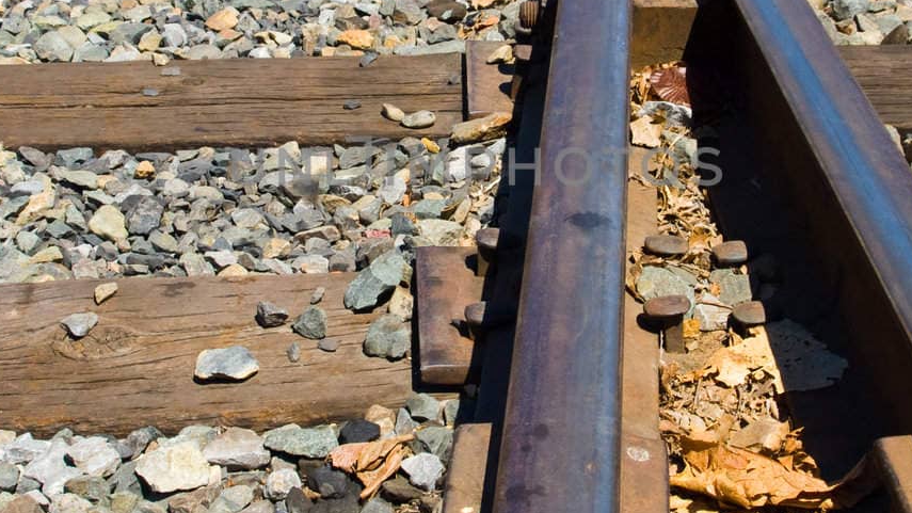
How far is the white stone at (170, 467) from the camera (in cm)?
175.6
